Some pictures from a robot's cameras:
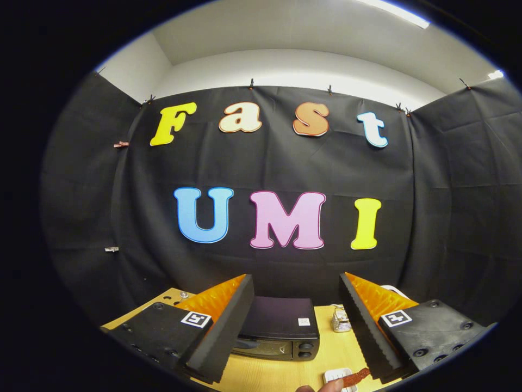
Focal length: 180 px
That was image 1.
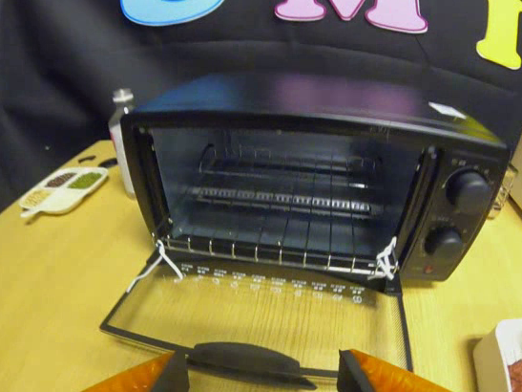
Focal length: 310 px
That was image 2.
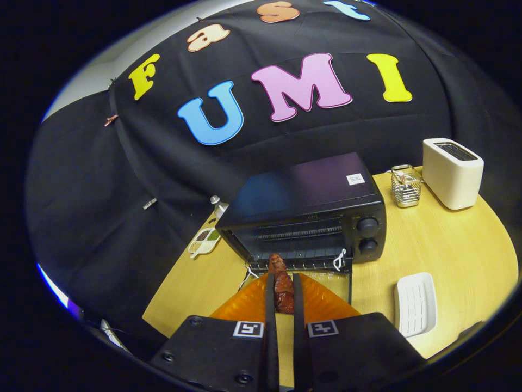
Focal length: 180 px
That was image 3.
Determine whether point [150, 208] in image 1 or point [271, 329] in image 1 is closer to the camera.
point [271, 329] in image 1
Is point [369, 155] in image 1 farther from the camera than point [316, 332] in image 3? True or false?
true
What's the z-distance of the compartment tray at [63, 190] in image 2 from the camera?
19 inches
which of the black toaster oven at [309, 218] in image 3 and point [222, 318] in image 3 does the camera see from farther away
the black toaster oven at [309, 218] in image 3
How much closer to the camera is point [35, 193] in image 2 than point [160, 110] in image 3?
10 inches
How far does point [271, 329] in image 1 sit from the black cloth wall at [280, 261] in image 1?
18 inches
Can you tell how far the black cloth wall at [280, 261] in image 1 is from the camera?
31 inches
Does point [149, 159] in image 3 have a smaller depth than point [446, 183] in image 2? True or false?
false
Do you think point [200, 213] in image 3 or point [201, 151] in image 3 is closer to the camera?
point [201, 151] in image 3
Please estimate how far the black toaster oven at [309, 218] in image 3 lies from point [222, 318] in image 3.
9 inches
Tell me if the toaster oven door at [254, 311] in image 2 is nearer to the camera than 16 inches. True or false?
true
